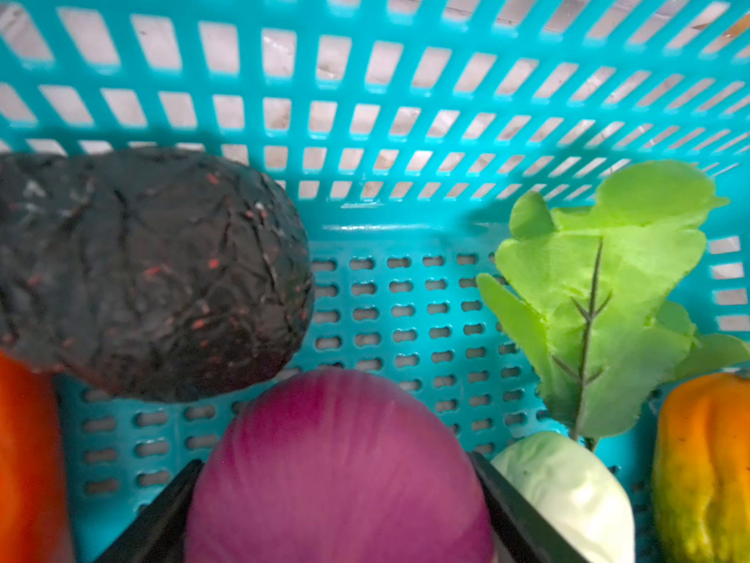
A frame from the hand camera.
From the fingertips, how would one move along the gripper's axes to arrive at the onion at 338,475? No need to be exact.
Roughly 0 cm right, 3 cm up and 2 cm back.
